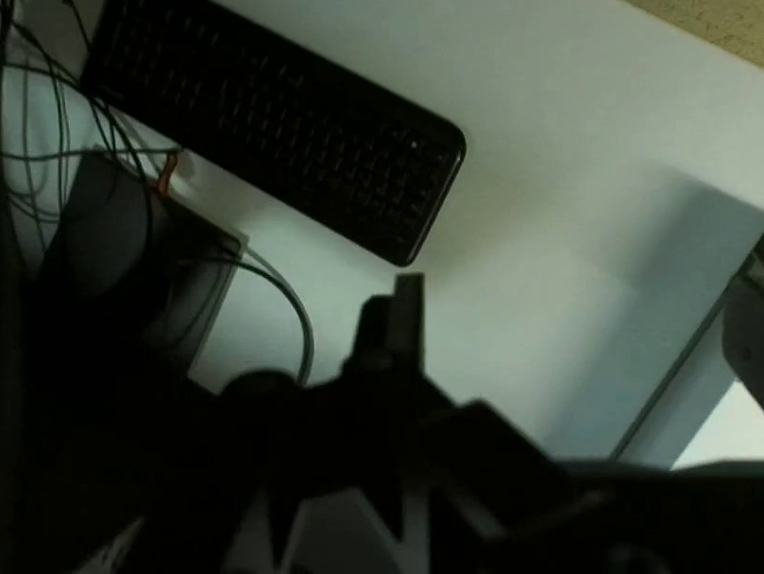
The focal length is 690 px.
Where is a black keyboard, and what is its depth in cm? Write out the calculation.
Location: (270, 115)
Opposite edges: (236, 175), (300, 47)
Span in pixels = sqrt((300 - 236)^2 + (175 - 47)^2) = 143 px
Real span: about 16.3 cm
Depth = focal length * real span / span in pixels = 690 * 16.3 / 143 = 78.7 cm
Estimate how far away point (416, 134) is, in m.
0.72
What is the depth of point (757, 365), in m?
0.15
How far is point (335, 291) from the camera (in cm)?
80.3
